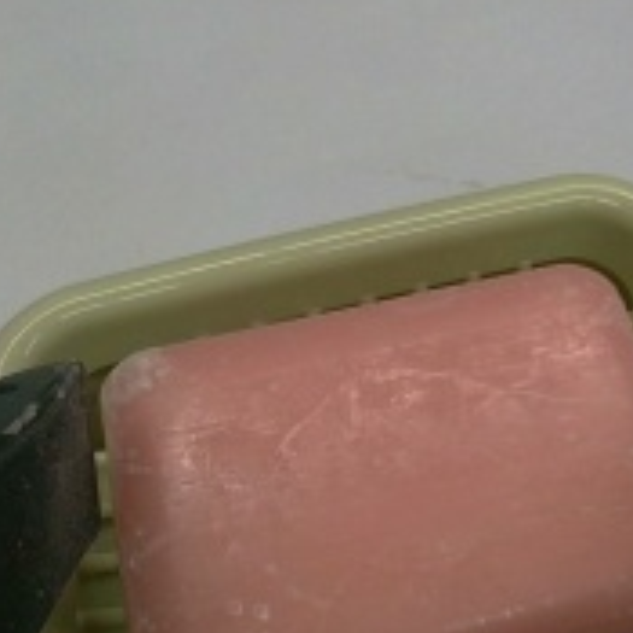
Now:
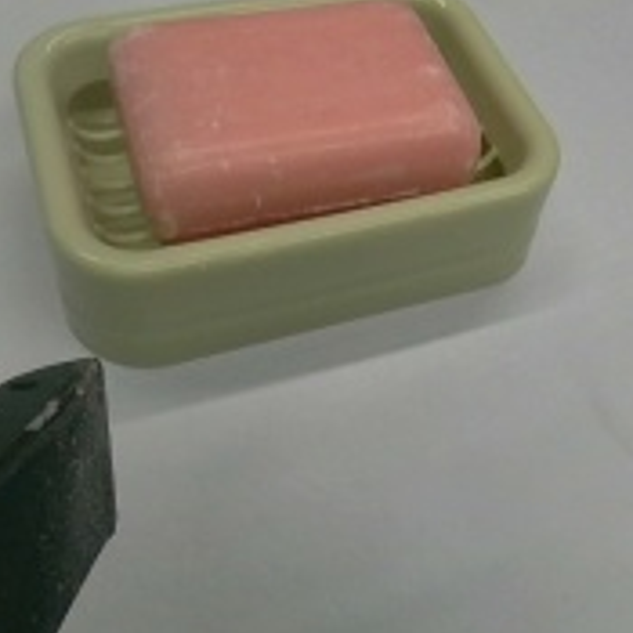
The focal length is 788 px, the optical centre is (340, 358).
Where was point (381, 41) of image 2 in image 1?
[564, 388]
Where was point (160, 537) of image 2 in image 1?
out of view
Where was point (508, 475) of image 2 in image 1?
out of view
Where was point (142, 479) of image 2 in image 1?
out of view
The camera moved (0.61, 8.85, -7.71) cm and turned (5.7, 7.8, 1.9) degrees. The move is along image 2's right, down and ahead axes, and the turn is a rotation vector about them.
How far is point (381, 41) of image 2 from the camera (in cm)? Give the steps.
Same point in image 1: (564, 388)
Lens distortion: small
Corrected for the turn = (564, 388) rotated by (-5.7, -7.8, -1.9) degrees = (455, 460)
Shift in y = 460 - 41 = 419 px
Pixels from centre = 460 - 358 = 102 px
Depth = (focal length * move down - pixels from centre * move ahead) / shift = (788 * 8.85 - 102 * (-7.71)) / 419 = (6973.8 - (-786.42)) / 419 = 7760.22 / 419 = 18.5 cm
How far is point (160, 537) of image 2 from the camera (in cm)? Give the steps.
Same point in image 1: out of view, so can't triangulate
Depth by eye: about 16.4 cm
